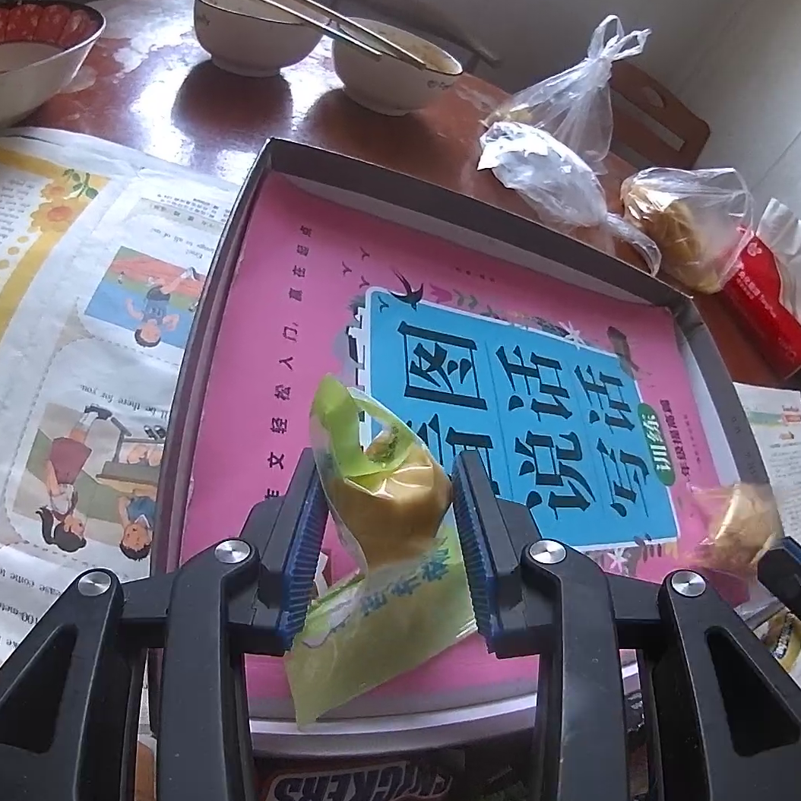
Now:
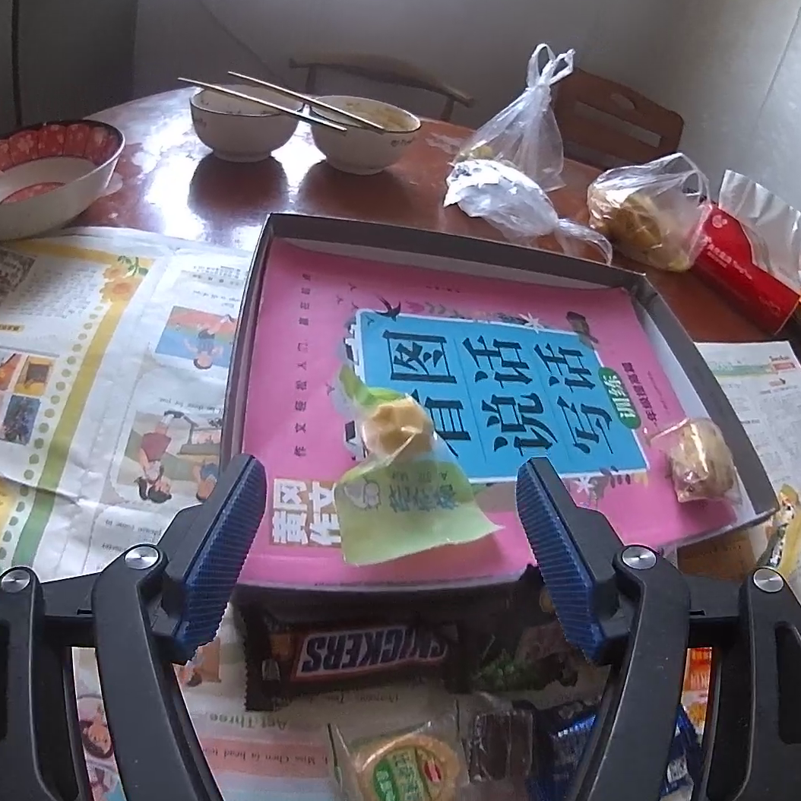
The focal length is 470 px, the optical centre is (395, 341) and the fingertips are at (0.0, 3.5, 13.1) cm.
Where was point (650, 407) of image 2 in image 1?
[684, 459]
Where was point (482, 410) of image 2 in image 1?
[515, 452]
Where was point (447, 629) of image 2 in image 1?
[454, 756]
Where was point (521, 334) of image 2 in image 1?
[561, 349]
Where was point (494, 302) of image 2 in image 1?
[531, 301]
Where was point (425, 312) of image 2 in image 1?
[452, 303]
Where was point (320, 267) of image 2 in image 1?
[324, 219]
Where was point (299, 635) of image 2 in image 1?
[265, 774]
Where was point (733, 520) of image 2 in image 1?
[746, 602]
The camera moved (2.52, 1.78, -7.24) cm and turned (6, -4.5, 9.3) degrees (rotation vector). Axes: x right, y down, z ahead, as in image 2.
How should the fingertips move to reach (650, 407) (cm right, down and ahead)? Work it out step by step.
In image 1: (684, 459)
Lens distortion: too large to triangulate
Depth by eye ≈ 28.1 cm
Right of the camera ≈ 17.1 cm
Down from the camera ≈ 4.4 cm
Offset = (right, down, depth) − fingertips = (17.1, 4.4, 28.1) − (0.0, 3.5, 13.1) = (17.1, 0.9, 15.0) cm
Between the fingers? no
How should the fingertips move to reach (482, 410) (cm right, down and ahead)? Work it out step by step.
In image 1: (515, 452)
Lens distortion: small
Without the rotation = (515, 452) rotated by (-6, 4.5, -9.3) degrees = (581, 483)
Disparity in x = 581 − 482 = 99 px
Pixels from centre = 581 − 395 = 186 px
Depth = (focal length × move right − pixels from centre × move ahead) / disparity = (470 × 2.52 − 186 × (-7.24)) / 99 = (1184.4 − (-1346.64)) / 99 = 2531.04 / 99 = 25.6 cm
Right of the camera = (x − centre x) × depth / focal length = (482 − 395) × 25.6 / 470 = 4.7 cm
Down from the camera = (y − centre y) × depth / focal length = (410 − 341) × 25.6 / 470 = 3.8 cm
Offset = (right, down, depth) − fingertips = (4.7, 3.8, 25.6) − (0.0, 3.5, 13.1) = (4.7, 0.3, 12.5) cm
Between the fingers? no
